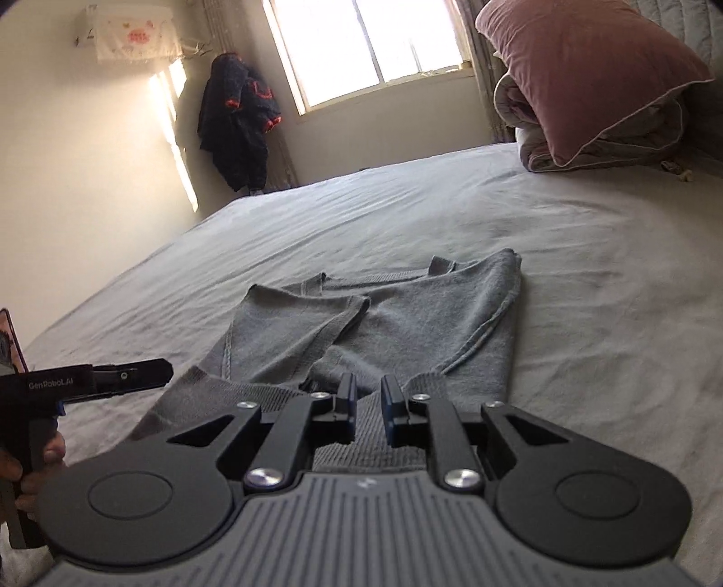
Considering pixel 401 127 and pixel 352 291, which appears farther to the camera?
pixel 401 127

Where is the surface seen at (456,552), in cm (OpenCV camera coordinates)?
(1.3, 3.6, 3.6)

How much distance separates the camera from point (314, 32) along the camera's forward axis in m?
2.01

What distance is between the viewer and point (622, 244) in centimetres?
29.5

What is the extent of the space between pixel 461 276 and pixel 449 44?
2435 millimetres

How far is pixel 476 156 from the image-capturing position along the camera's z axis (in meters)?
1.03

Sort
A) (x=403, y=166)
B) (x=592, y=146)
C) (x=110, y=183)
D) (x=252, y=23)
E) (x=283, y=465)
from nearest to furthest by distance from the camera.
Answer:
(x=283, y=465), (x=592, y=146), (x=403, y=166), (x=110, y=183), (x=252, y=23)

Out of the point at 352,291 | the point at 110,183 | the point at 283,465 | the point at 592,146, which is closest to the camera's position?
the point at 283,465

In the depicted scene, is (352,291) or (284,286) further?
(284,286)

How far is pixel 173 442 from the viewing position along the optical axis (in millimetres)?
65

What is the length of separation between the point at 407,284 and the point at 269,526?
314 millimetres

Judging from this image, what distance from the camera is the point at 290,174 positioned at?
2561 mm

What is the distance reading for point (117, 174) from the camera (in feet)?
5.01

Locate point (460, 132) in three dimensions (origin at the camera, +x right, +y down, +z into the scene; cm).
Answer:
(65.3, -114.6, 204.4)

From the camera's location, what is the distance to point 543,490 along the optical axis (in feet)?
0.15

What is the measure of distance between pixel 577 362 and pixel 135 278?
3.822ft

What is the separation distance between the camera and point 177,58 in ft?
5.86

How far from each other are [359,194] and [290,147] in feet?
6.22

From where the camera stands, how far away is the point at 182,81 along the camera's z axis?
1.93 metres

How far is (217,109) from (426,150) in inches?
61.22

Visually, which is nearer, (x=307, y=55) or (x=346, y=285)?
(x=346, y=285)

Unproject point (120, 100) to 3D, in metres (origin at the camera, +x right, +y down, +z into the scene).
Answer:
(-1.596, -1.301, 1.457)

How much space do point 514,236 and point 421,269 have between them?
0.427 feet
